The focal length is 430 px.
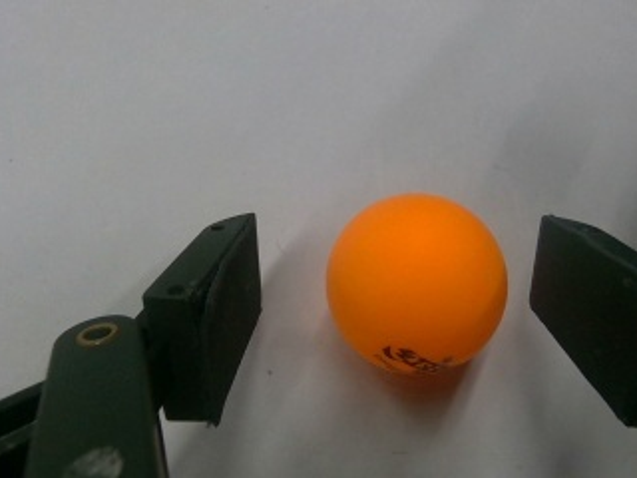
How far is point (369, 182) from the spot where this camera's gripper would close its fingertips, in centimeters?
3.5

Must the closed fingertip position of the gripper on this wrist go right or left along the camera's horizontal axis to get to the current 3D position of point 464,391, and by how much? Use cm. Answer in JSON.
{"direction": "right", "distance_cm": 1.8}

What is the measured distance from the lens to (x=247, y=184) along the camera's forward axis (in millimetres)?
134

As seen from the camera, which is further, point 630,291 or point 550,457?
point 550,457

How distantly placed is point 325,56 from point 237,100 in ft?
0.139

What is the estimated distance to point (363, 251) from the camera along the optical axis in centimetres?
8.5

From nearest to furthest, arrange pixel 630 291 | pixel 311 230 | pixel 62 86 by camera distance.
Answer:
pixel 630 291
pixel 311 230
pixel 62 86

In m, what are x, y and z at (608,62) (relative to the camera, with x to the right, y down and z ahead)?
(0.133, -0.081, 0.187)

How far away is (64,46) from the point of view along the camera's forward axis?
16.0 cm

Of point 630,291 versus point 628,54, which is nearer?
point 630,291

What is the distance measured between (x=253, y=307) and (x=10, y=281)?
62 mm

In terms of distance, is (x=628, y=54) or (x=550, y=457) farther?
(x=628, y=54)

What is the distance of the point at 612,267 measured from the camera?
0.232 feet

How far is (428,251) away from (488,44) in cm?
14.7

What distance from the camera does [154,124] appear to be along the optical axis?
0.472 ft

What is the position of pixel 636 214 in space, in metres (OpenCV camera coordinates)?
(0.110, -0.009, 0.140)

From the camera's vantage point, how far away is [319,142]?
0.478ft

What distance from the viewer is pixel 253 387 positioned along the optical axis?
0.336 ft

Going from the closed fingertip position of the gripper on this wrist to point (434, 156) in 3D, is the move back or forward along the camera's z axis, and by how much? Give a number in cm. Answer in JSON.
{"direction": "forward", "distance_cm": 3.7}

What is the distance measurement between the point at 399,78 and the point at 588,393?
12.6cm

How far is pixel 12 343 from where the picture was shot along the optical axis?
10.4 cm

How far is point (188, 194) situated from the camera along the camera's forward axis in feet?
0.427

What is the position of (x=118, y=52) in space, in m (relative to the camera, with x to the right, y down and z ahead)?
(-0.072, -0.067, 0.161)

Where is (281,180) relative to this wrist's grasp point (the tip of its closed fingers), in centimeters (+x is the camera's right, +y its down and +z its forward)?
(-3.0, -2.0, 2.5)

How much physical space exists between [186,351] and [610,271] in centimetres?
7.2

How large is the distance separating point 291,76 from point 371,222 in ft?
0.312

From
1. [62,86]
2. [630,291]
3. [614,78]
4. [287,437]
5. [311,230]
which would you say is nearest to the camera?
[630,291]
